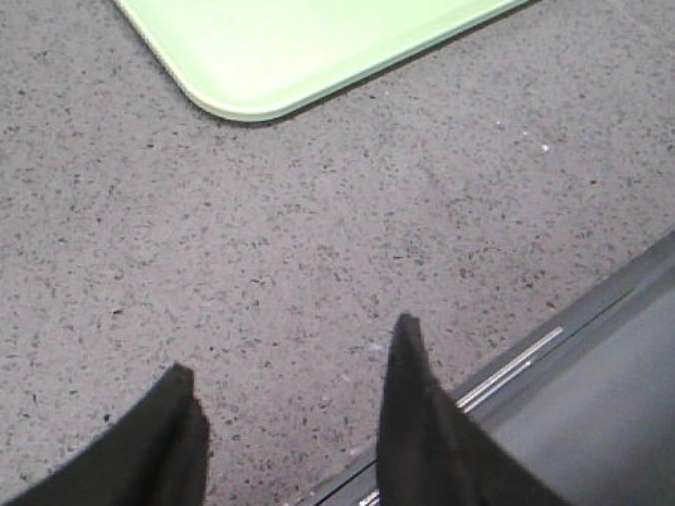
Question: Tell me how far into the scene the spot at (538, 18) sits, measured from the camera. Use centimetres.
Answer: 40.8

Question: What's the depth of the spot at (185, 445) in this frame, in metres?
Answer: 0.106

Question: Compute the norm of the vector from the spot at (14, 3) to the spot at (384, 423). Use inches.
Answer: 12.7

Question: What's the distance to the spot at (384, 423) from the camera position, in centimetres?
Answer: 13.0

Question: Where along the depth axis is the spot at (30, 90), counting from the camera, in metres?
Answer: 0.333

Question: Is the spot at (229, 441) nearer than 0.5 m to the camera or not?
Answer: yes

